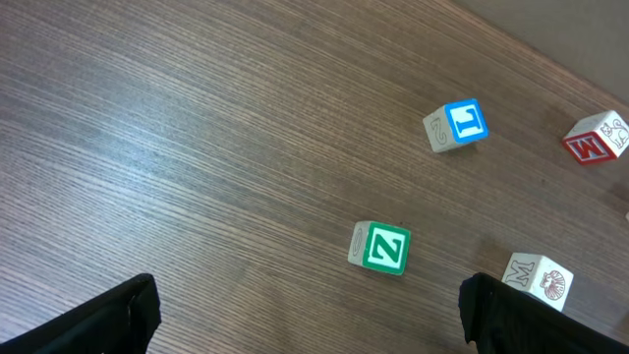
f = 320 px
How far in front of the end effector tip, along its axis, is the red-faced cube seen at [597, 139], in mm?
181 mm from the fingertips.

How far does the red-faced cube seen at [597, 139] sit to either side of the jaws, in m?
Best guess: 0.235 m right.

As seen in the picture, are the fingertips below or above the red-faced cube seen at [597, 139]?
The fingertips appear below the red-faced cube seen at [597, 139] in the picture.

